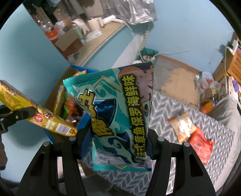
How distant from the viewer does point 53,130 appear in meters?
0.148

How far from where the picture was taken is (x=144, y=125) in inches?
3.04

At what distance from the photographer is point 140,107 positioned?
0.076 m

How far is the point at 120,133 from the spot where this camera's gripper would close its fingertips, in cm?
4.7

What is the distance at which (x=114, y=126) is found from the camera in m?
0.083

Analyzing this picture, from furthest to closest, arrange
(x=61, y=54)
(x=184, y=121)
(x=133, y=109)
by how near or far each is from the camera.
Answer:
(x=61, y=54) → (x=184, y=121) → (x=133, y=109)

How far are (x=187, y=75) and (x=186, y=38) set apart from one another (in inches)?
20.93

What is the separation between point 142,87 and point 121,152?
0.071 meters

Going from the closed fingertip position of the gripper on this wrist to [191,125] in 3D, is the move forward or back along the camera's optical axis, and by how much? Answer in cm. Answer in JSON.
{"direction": "forward", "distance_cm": 8.3}

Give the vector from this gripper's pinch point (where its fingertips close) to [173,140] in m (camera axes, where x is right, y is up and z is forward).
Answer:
(0.192, -0.111, 0.118)

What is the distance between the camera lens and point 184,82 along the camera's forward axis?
1002mm

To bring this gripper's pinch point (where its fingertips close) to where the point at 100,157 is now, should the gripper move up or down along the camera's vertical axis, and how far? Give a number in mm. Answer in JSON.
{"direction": "down", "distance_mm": 37}

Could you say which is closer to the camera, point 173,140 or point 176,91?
point 173,140

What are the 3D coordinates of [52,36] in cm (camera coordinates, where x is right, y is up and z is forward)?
(-37.1, 35.4, 35.3)

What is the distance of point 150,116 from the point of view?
12.06 inches

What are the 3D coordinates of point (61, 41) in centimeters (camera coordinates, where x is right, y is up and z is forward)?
(-32.8, 33.2, 41.1)

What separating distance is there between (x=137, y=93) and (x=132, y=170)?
0.325 feet

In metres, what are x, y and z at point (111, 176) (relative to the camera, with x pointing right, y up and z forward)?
(-0.019, -0.285, 0.244)

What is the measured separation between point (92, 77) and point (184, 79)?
1361 mm

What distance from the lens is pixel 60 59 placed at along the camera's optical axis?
385mm

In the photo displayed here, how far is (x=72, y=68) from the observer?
39.1 centimetres

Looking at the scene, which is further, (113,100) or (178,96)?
(178,96)

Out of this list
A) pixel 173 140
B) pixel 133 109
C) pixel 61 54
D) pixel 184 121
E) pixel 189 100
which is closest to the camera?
pixel 133 109

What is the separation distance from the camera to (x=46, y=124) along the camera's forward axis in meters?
0.134

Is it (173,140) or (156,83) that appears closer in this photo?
(173,140)

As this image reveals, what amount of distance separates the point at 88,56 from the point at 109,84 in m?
0.501

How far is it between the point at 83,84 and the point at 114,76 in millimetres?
33
